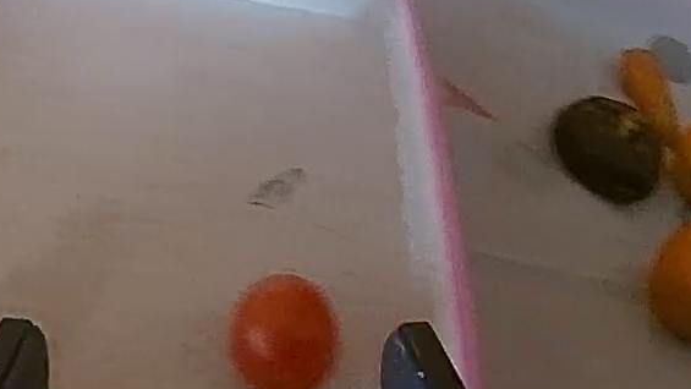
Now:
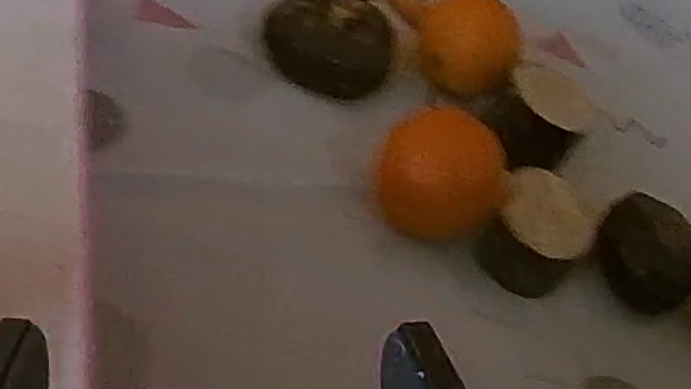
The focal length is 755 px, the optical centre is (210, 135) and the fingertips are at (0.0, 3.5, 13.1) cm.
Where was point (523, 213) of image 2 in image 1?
out of view
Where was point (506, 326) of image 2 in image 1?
out of view
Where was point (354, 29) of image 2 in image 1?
[636, 140]
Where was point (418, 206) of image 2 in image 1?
out of view
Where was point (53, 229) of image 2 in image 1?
[403, 291]
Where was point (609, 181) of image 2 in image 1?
out of view
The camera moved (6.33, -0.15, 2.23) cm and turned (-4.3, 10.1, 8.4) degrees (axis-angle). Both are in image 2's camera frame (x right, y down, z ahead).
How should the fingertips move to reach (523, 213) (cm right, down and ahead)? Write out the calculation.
Same point in image 1: out of view, so can't triangulate
Depth by eye ≈ 20.7 cm
Right of the camera ≈ 9.2 cm
Down from the camera ≈ 2.3 cm
Offset = (right, down, depth) − fingertips = (9.2, 2.3, 20.7) − (0.0, 3.5, 13.1) = (9.2, -1.2, 7.6) cm
If I closed now, would that point be between the fingertips? no
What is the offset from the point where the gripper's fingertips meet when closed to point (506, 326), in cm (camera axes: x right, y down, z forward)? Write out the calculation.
Same point in image 1: out of view, so can't triangulate
Depth by eye ≈ 20.2 cm
Right of the camera ≈ 8.6 cm
Down from the camera ≈ 5.5 cm
Offset = (right, down, depth) − fingertips = (8.6, 5.5, 20.2) − (0.0, 3.5, 13.1) = (8.6, 2.0, 7.1) cm
If I closed now, would that point be between the fingertips? no
